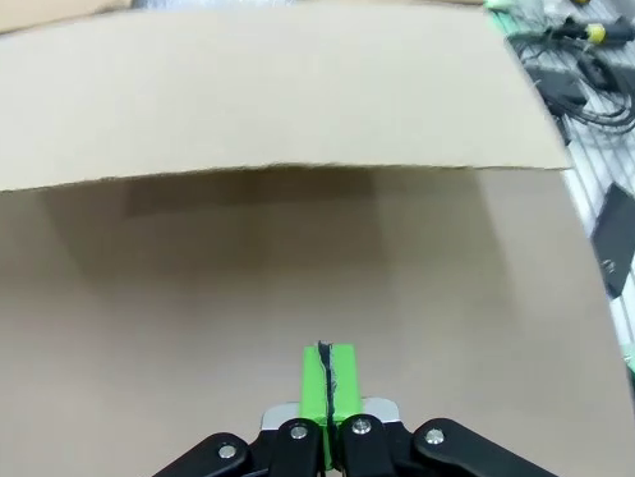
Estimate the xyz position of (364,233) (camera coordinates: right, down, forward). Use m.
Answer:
(0.029, -0.003, 0.284)

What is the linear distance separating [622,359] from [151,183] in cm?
33.5

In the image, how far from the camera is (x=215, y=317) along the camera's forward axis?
0.250m

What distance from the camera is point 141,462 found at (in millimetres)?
207

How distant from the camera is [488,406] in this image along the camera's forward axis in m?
0.235

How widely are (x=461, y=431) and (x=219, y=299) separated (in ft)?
0.589

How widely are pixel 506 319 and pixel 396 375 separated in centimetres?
7.8

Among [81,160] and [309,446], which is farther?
[81,160]

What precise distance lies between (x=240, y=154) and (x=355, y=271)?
0.116 meters

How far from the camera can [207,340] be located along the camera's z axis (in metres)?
0.243

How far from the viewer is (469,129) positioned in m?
0.199

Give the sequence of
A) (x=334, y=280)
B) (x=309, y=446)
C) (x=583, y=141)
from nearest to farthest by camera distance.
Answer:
(x=309, y=446), (x=334, y=280), (x=583, y=141)

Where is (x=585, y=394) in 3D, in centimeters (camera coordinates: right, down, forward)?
(16.5, 9.4, 23.9)

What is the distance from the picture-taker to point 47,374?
224mm

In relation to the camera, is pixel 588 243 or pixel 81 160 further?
pixel 588 243

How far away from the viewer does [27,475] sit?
19.4 centimetres

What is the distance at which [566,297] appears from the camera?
27.1 centimetres

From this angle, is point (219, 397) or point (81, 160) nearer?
point (81, 160)

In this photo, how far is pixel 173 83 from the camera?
20.2 cm

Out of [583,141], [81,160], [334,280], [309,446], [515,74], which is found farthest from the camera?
[583,141]

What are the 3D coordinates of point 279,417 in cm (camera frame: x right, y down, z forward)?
(-1.0, 4.8, 11.8)

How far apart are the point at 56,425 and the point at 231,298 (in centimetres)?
12.5
